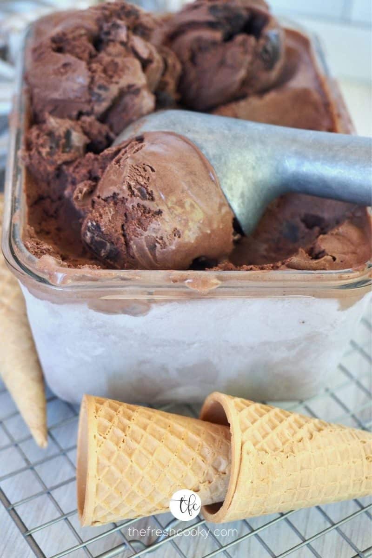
I'm about to grab the waffle-patterned cone at pixel column 144, row 460. How wide is it? Give it in millimeters. Number only.

41

Find the depth of the cone opening at pixel column 82, row 458. Give it in millimeters. Number only.

386

Camera-to-waffle-patterned cone at pixel column 144, row 460 range? Give it in millimeters. Number only.

360

Whats the length of the cone opening at pixel column 82, row 458
Give it in millimeters. Number only.

49

